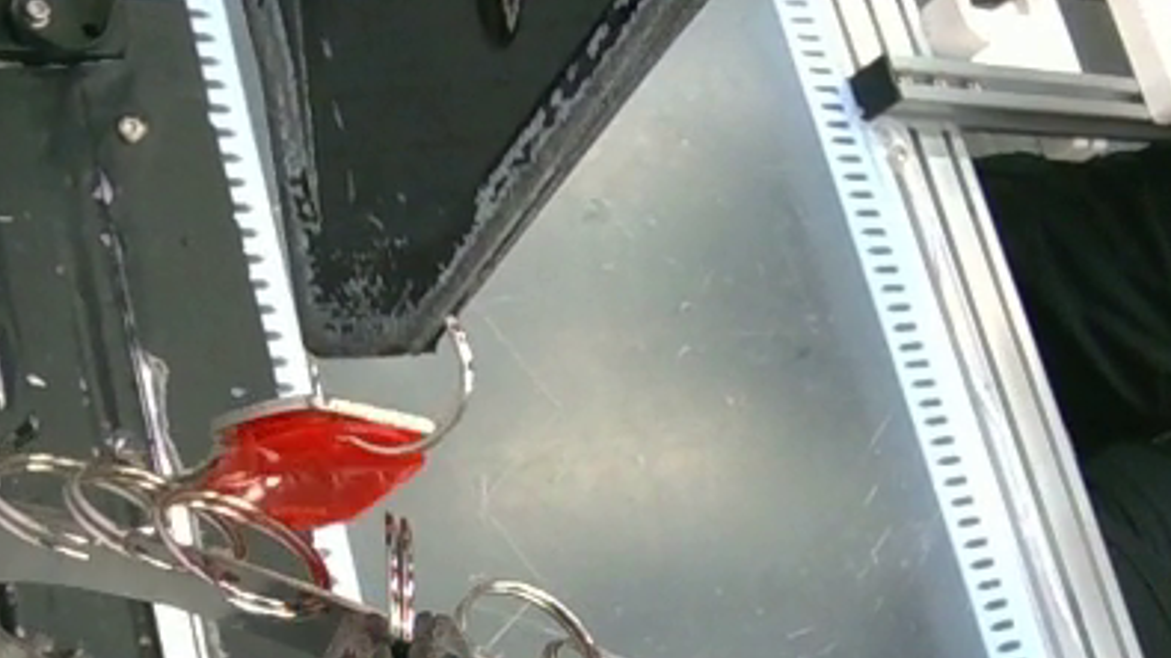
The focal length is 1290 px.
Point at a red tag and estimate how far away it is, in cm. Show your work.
Location: (306, 460)
Opposite edges: (301, 530), (326, 402)
Size in pixels = √((326 − 301)² + (530 − 402)²) = 130 px
Physical size ≈ 1.6 cm
Distance = focal length × physical size / size in pixels = 1290 × 1.6 / 130 = 15.9 cm
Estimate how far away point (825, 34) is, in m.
0.723
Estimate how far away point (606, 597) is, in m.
0.538
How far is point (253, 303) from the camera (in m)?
0.495
